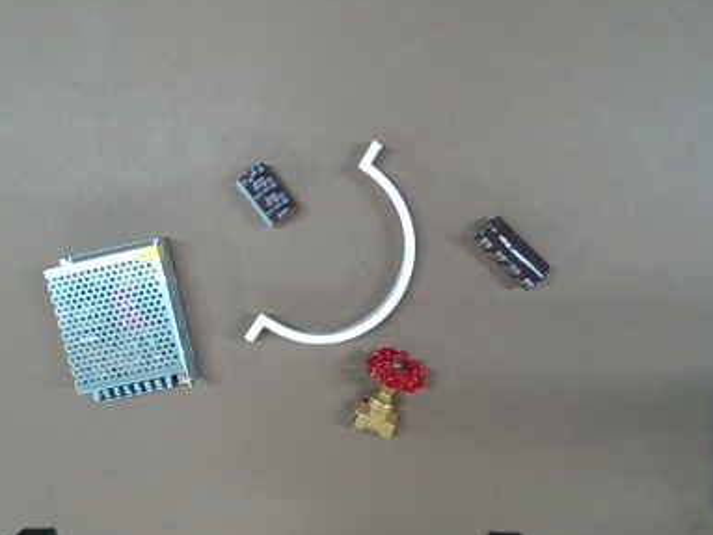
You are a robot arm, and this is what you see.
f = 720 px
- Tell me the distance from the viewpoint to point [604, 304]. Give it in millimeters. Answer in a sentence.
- Seen from the camera, point [604, 304] lies at a depth of 638 mm.
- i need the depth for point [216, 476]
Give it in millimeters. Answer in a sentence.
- Point [216, 476] sits 649 mm from the camera.
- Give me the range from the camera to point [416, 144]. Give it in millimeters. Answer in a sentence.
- The scene depth at point [416, 144] is 622 mm.
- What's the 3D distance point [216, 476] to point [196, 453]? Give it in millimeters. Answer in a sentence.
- In the real scene, point [216, 476] and point [196, 453] are separated by 28 mm, point to point.
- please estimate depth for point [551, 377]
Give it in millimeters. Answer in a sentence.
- From the lens, point [551, 377] is about 644 mm away.
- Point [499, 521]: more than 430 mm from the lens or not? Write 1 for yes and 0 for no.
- 1
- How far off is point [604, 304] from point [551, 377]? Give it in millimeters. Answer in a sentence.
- A straight line from point [551, 377] to point [604, 304] would be 78 mm long.
